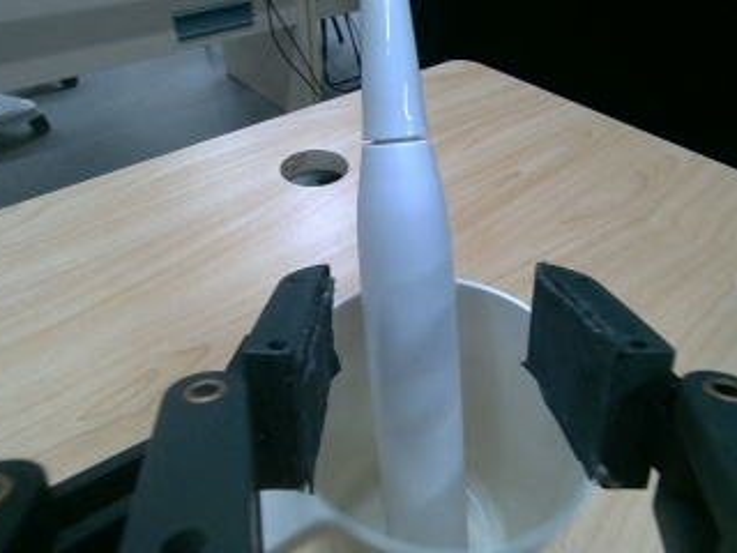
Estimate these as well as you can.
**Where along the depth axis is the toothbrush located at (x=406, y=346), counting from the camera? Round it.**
12 centimetres.

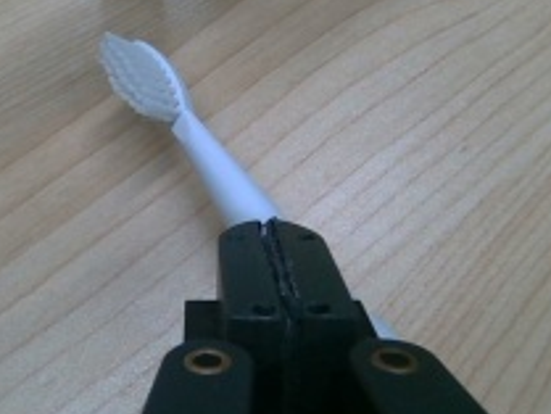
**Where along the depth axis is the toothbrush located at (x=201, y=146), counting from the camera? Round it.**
13 centimetres.

